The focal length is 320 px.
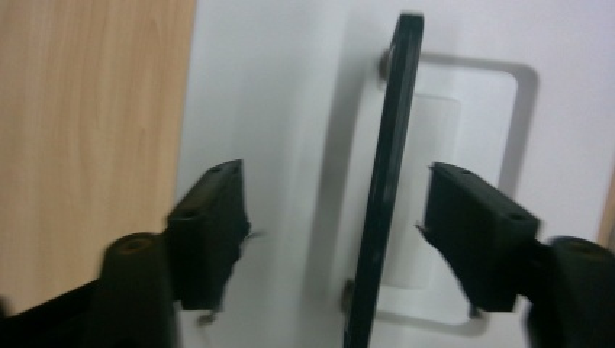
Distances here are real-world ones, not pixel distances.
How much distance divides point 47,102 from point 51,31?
68 mm

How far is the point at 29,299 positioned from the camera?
12.87 inches

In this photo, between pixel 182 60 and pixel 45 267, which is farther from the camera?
pixel 45 267

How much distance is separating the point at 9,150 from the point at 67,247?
0.114 meters

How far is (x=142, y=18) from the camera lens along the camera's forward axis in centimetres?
28.7

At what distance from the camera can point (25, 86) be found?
1.009 feet

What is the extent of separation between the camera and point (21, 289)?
32.7 centimetres

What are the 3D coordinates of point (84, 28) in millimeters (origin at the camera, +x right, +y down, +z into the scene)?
(-211, -138, 295)

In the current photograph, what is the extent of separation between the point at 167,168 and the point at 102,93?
0.096 m

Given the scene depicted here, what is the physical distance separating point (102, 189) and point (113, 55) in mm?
128

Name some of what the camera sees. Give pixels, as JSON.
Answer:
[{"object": "handle", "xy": [389, 180]}]

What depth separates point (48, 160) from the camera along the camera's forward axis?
31.1 centimetres

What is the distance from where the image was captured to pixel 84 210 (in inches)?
12.22

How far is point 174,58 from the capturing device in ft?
0.939

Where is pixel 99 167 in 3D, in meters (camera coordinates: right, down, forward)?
(-0.203, -0.007, 0.305)

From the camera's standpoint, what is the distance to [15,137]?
0.313 meters

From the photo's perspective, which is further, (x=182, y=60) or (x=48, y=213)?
(x=48, y=213)
